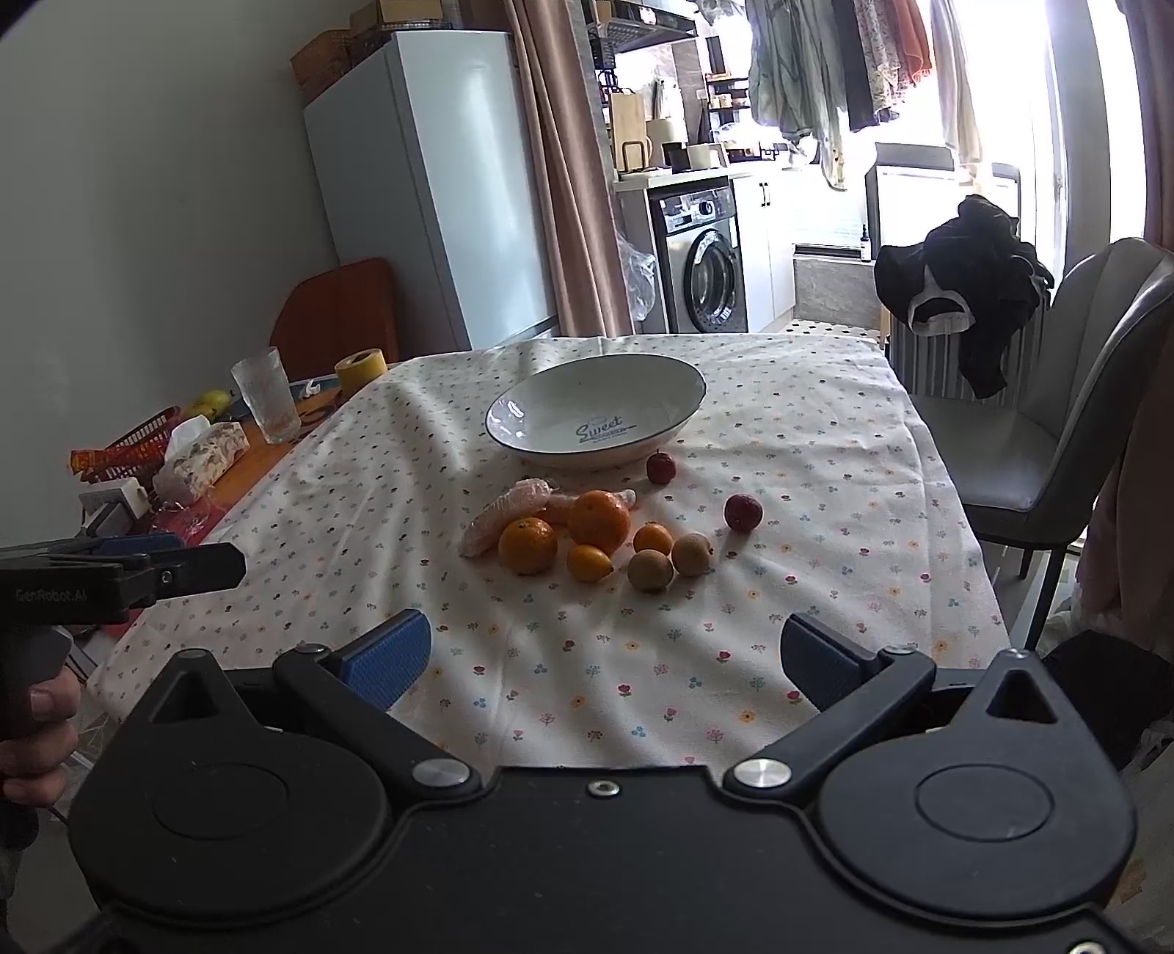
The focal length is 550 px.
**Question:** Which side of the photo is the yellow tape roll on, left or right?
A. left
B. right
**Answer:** A

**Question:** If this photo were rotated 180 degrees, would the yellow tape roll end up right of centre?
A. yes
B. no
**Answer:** A

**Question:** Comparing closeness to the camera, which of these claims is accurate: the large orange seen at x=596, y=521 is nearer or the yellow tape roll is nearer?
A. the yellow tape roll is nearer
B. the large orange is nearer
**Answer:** B

